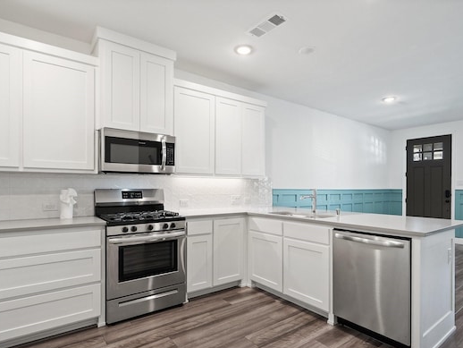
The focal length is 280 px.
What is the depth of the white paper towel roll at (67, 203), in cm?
268.6
